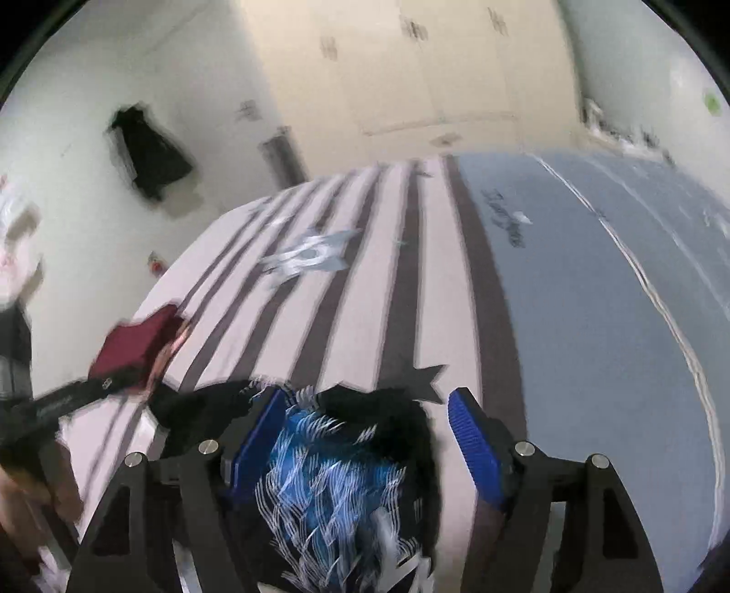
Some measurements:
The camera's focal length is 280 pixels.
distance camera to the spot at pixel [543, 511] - 4.4 cm.
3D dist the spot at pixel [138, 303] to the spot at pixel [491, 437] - 223.8 cm.
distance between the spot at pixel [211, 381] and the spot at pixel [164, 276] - 65.4 cm.
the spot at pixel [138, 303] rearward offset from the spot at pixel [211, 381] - 122.3 cm.
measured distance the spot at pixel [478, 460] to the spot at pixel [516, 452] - 1.4 cm.
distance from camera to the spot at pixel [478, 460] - 7.7 cm.
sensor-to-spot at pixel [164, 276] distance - 74.2 cm.
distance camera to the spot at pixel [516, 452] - 6.8 cm.
